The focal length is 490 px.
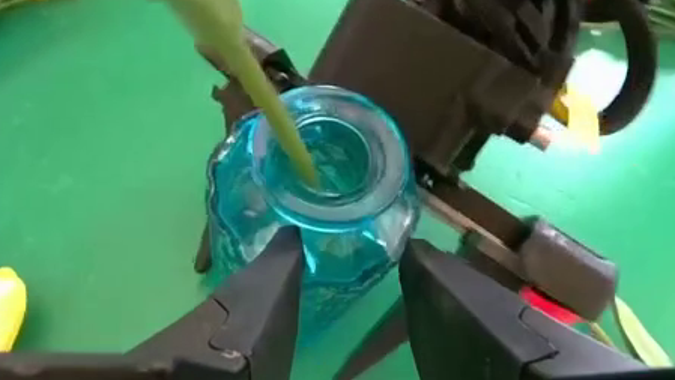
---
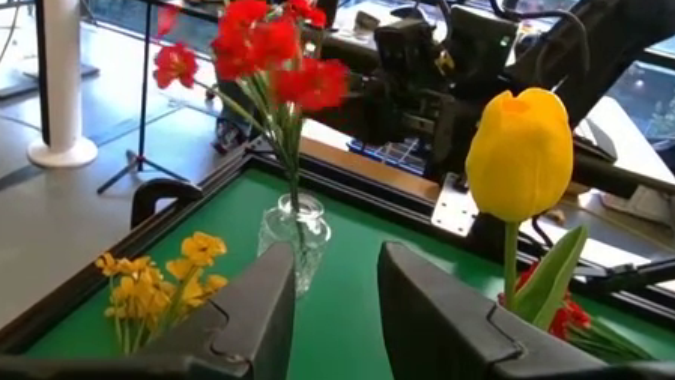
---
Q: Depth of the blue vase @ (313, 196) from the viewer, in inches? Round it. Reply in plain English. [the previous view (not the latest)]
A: Maybe 4 in.
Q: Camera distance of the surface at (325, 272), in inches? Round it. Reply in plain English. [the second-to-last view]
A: 4 in or so.
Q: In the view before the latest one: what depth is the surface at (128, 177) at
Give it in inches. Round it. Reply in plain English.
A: Close to 9 in.
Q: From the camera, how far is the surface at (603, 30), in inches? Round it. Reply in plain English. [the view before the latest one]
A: Around 14 in.
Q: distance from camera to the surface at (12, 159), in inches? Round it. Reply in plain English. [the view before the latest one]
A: It's about 8 in away.
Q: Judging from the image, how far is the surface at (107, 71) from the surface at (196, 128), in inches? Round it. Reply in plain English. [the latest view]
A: Somewhere around 35 in.
